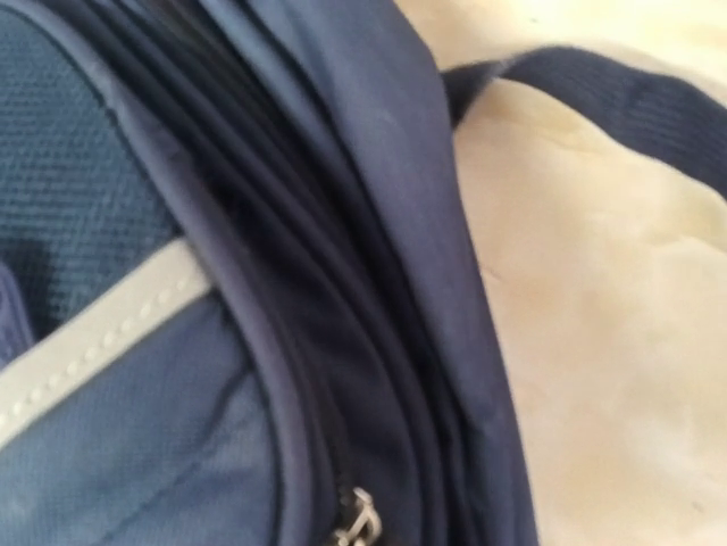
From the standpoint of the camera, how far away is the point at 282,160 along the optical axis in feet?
0.467

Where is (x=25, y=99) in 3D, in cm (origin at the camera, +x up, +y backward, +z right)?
(4.0, -12.0, -7.7)

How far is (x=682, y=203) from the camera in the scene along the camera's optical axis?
139 millimetres

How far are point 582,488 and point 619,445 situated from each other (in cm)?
1.4

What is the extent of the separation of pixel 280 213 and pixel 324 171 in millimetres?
17

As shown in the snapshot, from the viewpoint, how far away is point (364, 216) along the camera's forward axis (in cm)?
14.3

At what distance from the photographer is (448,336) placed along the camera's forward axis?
13.7 centimetres

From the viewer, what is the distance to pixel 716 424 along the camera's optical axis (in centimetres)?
13.0

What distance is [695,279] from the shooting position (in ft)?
0.443

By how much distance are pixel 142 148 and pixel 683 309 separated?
0.443 ft

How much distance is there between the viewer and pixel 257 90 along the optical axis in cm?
14.5

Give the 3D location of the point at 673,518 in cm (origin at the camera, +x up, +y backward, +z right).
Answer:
(-6.2, -13.0, 8.0)

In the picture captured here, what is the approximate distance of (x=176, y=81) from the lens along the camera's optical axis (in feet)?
0.444

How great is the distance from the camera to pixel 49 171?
0.118 metres

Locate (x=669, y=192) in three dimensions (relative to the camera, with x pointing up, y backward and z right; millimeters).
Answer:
(21, -141, 82)

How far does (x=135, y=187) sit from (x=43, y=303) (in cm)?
3.2

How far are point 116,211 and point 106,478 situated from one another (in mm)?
56

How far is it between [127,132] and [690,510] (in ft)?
0.538
